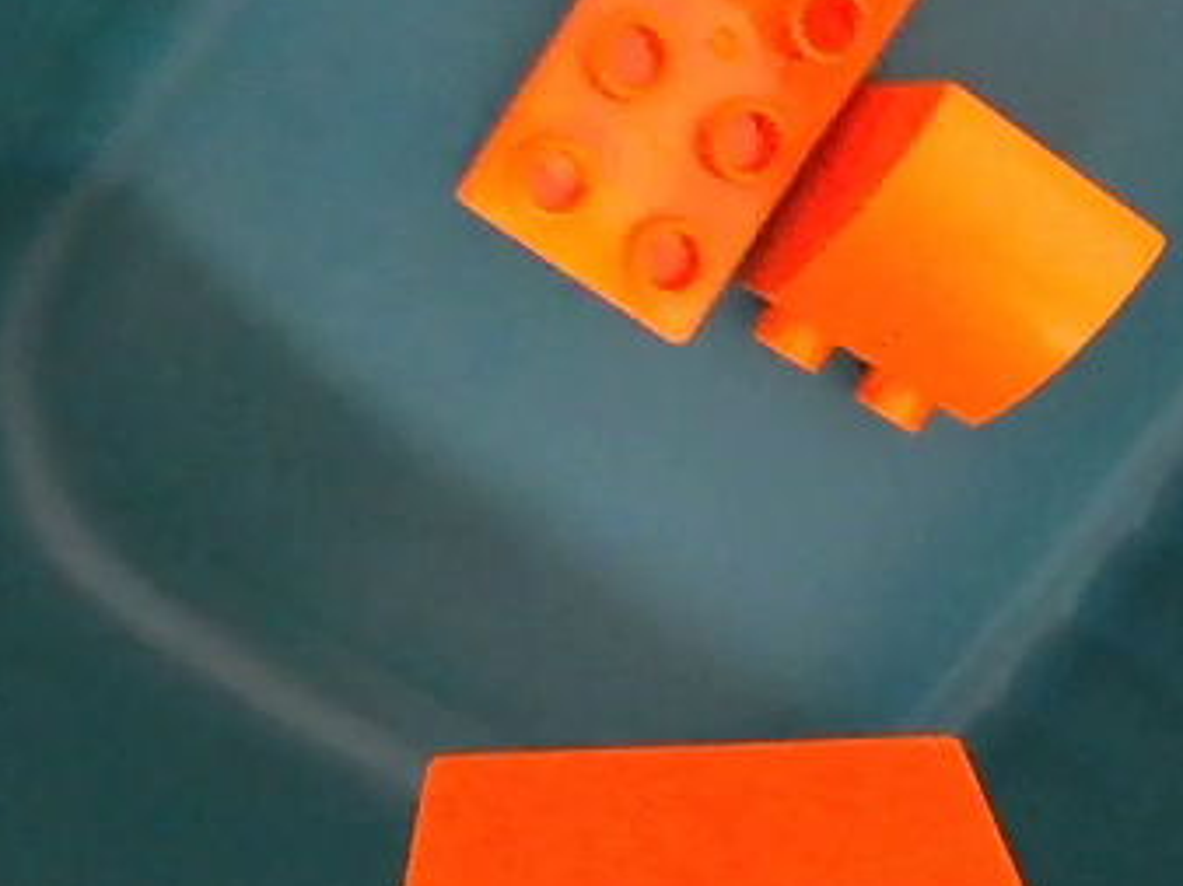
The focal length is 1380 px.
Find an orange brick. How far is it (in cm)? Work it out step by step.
Pixel: (943, 246)
Edge pixels: (808, 174), (1066, 361)
Span in pixels = √((1066 − 808)² + (361 − 174)²) = 319 px
Physical span ≈ 3.7 cm
Depth = focal length × physical span ÷ span in pixels = 1380 × 3.7 ÷ 319 = 16.0 cm
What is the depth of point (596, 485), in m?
0.18
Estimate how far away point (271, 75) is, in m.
0.15
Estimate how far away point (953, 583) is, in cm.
19.2
